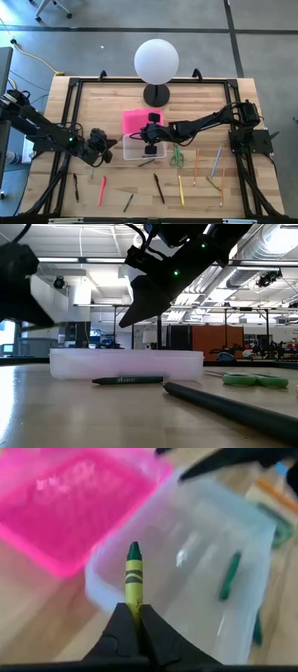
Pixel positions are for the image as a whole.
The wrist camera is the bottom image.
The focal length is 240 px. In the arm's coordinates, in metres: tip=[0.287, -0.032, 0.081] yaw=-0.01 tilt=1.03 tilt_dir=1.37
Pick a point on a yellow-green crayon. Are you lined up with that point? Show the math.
Yellow-green crayon: at (134, 579)
Where the gripper would land, going straight down: (99, 670)
Error right in the image ≈ -0.005 m (as if seen from straight overhead; perspective puts the point's pixel right of the landing spot)
Error up in the image ≈ 0.017 m
Image right, in the arm's axes = (cos(yaw), sin(yaw)) = (cos(-0.01), sin(-0.01)) = (1.000, -0.010)
Image up, in the arm's axes = (-sin(yaw), cos(yaw)) = (0.010, 1.000)
Move = error right × image right + error up × image up = -0.005 × (1.000, -0.010) + 0.017 × (0.010, 1.000) = (-0.005, 0.017) m
New position = tip + move = (0.287, -0.032) + (-0.005, 0.017) = (0.282, -0.015) m
Length of the move = √((-0.005)² + 0.017²) = 0.018 m
Lined up (within 0.02 m)? 0.018 < 0.02, so yes
